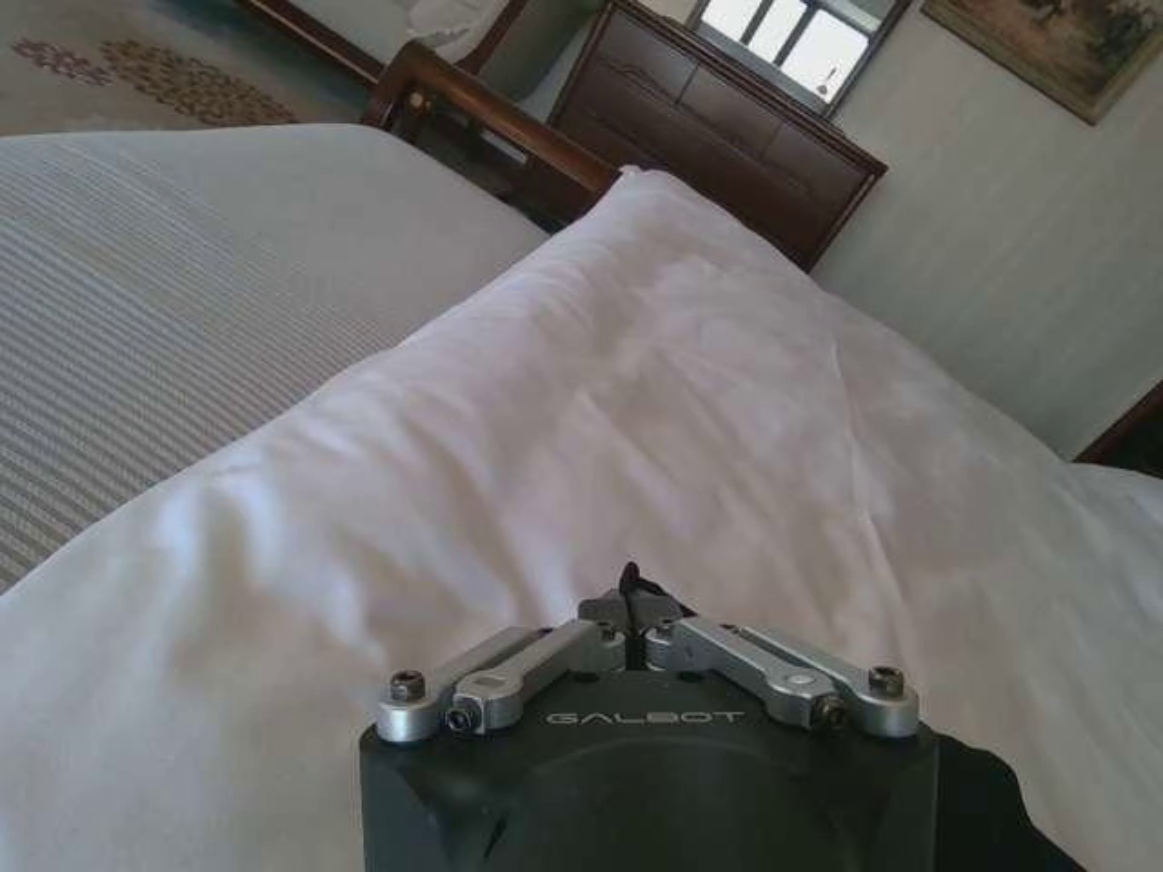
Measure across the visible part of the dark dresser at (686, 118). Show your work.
Physical size ≈ 112.6 cm
Endpoints: (582, 55), (847, 217)
Apparent size = √((847 - 582)² + (217 - 55)²) = 311 px
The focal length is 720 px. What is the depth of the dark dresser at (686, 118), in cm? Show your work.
Distance from the camera = focal length × physical size / apparent size = 720 × 112.6 / 311 = 260.7 cm
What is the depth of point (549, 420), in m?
0.383
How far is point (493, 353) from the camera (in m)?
0.413
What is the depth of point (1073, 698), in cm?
44.9
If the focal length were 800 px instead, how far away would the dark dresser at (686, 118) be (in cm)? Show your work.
Distance from the camera = focal length × physical size / apparent size = 800 × 112.6 / 311 = 289.6 cm
